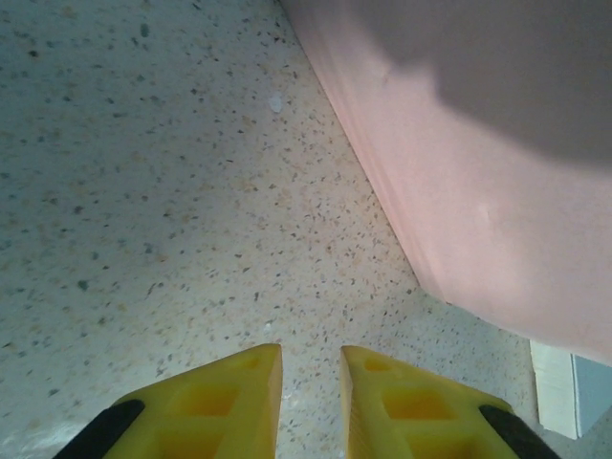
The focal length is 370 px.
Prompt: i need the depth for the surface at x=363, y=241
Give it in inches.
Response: 8.4 in

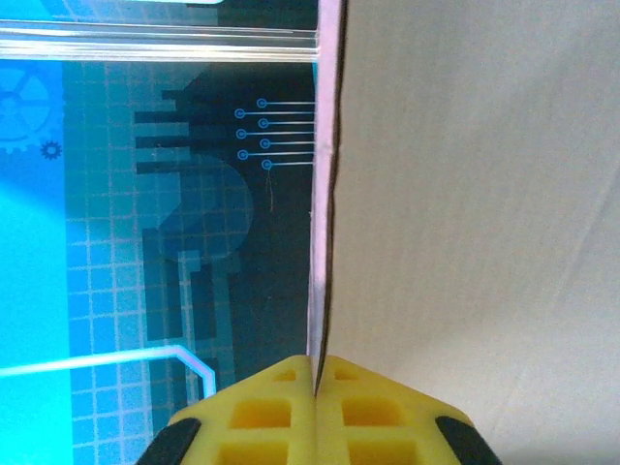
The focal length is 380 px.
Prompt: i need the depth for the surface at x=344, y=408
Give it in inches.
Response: 2.8 in

